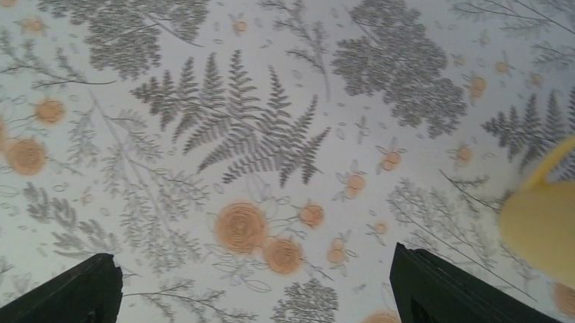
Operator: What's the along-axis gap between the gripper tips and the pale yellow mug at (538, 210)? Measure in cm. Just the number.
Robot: 12.6
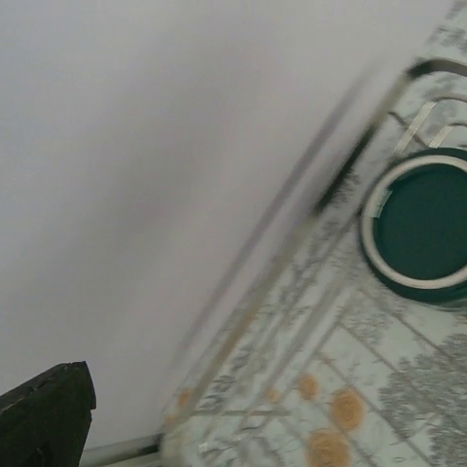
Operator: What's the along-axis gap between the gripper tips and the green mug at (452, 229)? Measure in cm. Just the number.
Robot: 11.7
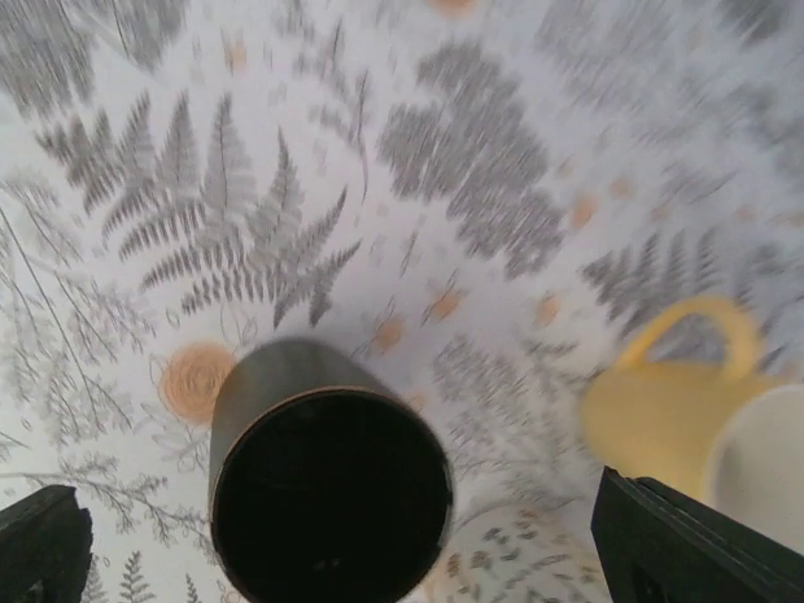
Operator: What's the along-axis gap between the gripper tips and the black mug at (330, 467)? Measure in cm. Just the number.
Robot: 15.5
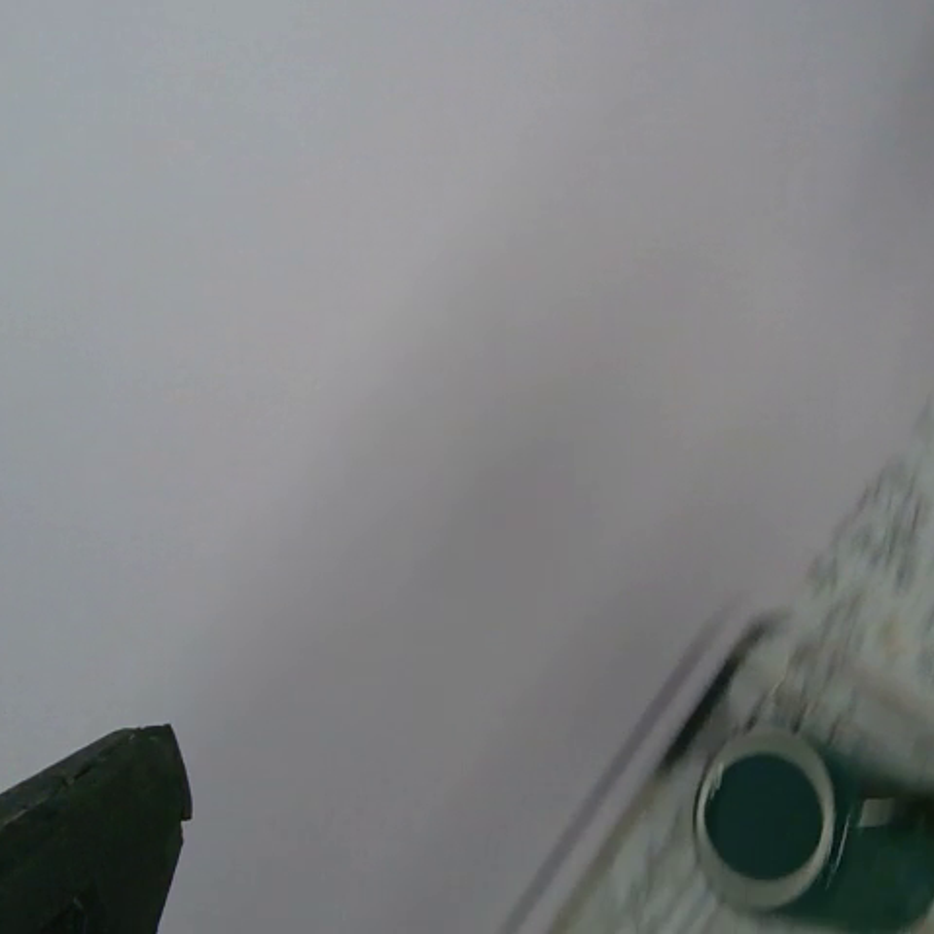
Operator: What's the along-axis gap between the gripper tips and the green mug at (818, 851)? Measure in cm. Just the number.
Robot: 17.6
